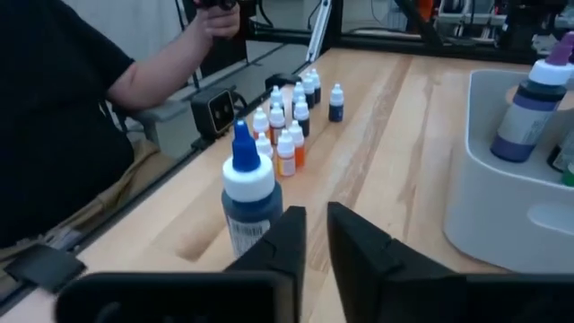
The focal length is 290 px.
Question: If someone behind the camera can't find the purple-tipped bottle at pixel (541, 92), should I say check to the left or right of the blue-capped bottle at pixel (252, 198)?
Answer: right

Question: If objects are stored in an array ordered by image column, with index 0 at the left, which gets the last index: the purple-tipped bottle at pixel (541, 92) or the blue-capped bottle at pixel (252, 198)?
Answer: the purple-tipped bottle

